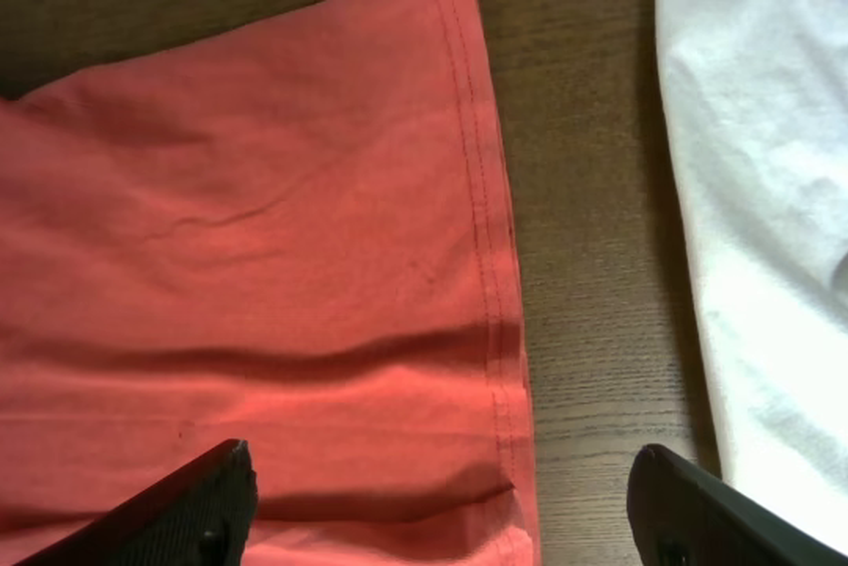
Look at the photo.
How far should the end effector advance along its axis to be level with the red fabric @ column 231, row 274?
Around 142 millimetres forward.
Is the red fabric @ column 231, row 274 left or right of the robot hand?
Left, I think.
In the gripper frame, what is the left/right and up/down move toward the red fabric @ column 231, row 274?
You'd move 98 millimetres left and 23 millimetres down.
